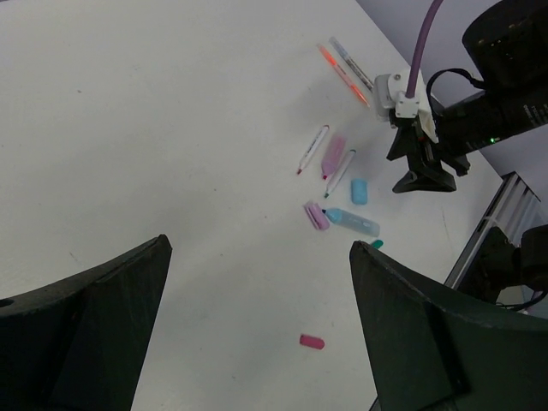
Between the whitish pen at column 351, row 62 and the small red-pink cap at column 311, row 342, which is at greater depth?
Looks like the whitish pen.

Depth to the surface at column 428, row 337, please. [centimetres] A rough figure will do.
Estimated at 8 centimetres.

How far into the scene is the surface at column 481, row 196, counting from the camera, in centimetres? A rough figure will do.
Roughly 68 centimetres from the viewpoint.

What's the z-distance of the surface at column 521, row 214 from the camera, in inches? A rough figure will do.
It's about 28 inches away.

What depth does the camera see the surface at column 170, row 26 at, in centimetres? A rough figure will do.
Close to 50 centimetres.

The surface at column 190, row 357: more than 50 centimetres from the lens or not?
Nope.

